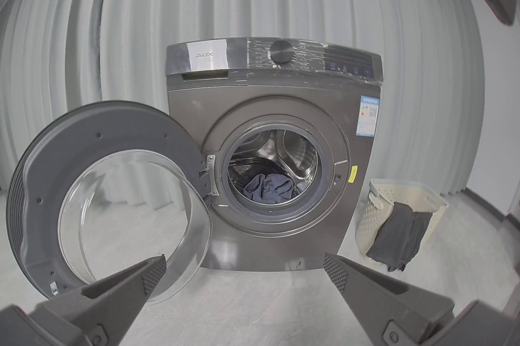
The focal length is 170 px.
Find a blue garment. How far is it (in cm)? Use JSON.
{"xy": [266, 189], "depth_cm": 68.9}
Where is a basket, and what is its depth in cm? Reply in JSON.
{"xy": [379, 215], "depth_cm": 58.2}
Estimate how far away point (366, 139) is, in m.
0.413
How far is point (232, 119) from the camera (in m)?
0.431
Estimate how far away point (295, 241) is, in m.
0.573
